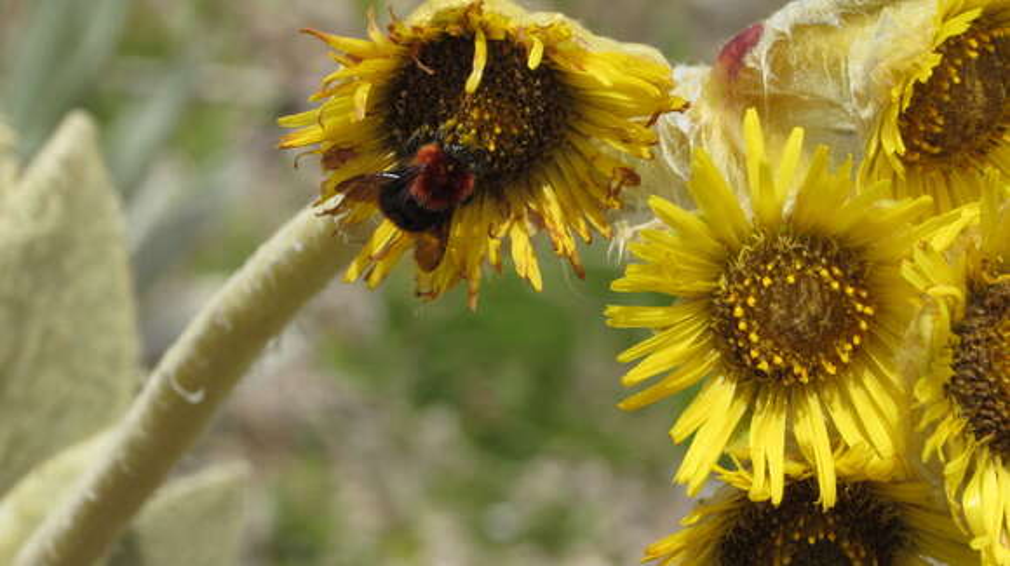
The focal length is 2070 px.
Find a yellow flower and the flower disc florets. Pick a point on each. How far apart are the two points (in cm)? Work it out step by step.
Yellow flower: pixel (777, 312), depth ≈ 24.7 cm
Flower disc florets: pixel (815, 530), depth ≈ 24.6 cm
Offset in the image plane ≈ 2.6 cm
Depth offset = 24.7 − 24.6 = 0.1 cm
Total distance = √(offset in the image plane² + depth offset²) = √(2.6² + 0.1²) = 2.6 cm
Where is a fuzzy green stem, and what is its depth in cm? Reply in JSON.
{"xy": [190, 390], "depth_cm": 25.3}
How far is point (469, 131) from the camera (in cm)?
23.9
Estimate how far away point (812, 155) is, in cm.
23.7
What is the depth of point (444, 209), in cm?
23.2
